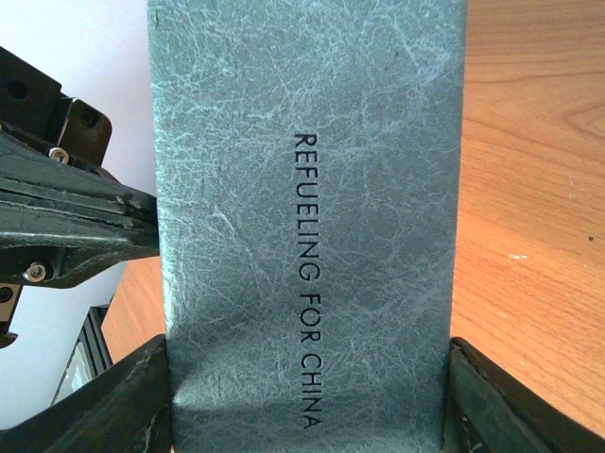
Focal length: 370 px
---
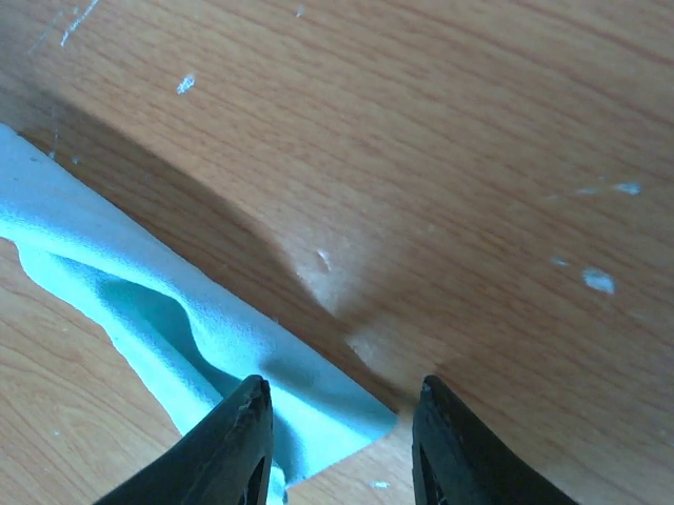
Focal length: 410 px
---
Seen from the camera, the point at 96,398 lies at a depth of 13.5 cm.
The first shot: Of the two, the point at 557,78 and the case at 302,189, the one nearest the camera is the case at 302,189.
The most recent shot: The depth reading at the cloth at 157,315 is 11.1 cm.
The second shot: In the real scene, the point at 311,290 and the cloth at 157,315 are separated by 4.4 cm, point to point.
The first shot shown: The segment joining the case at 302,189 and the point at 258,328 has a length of 3.3 cm.
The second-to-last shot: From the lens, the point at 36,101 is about 14.6 cm away.
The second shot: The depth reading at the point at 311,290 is 10.2 cm.
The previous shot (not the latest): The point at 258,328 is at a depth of 8.3 cm.
